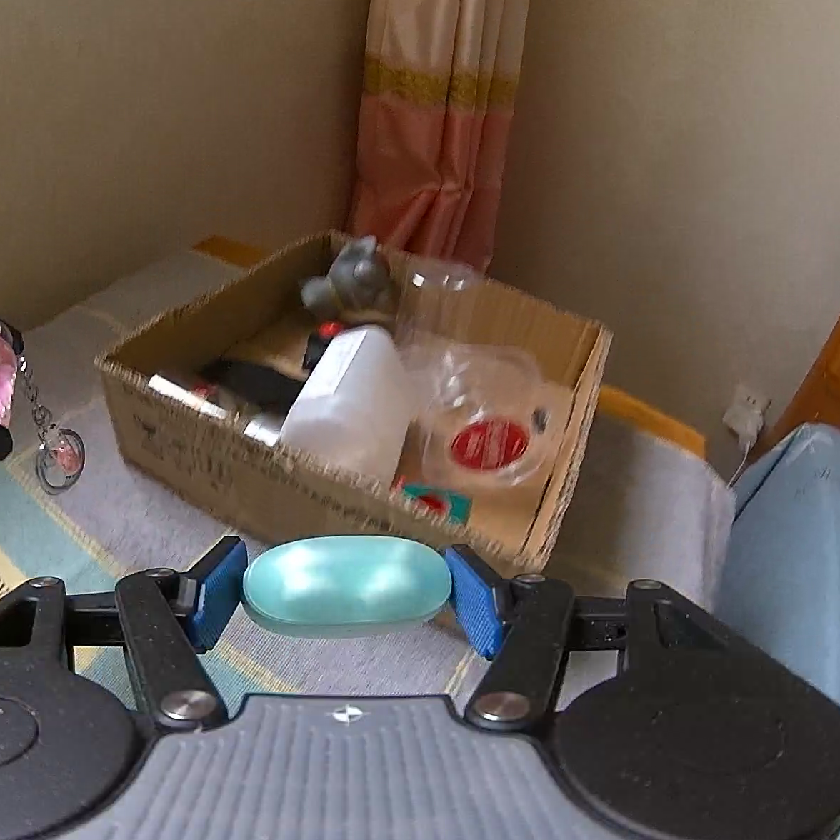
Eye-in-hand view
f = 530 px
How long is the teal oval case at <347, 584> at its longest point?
4.9 cm

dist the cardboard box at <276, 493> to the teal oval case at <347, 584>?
14.4 cm

